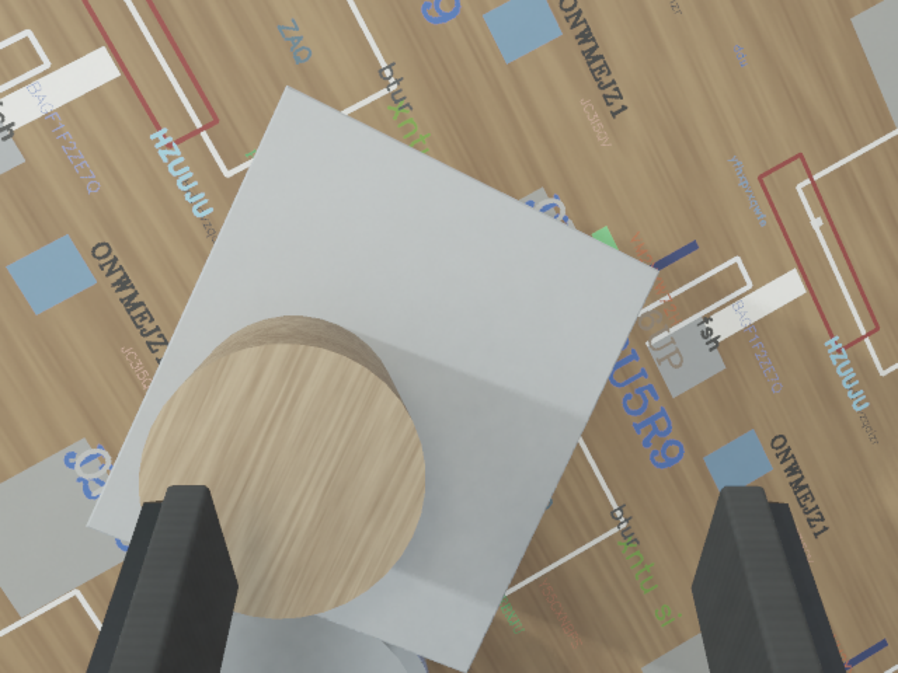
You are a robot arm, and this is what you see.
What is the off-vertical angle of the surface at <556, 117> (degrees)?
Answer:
90
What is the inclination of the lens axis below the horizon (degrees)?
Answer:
79
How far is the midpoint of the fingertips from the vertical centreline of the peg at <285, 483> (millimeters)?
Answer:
24
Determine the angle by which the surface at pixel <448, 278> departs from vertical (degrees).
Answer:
90
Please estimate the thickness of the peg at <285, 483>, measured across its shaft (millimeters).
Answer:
47
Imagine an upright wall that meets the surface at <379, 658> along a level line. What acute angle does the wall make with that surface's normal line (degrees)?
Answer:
0
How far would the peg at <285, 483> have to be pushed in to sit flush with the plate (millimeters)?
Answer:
52
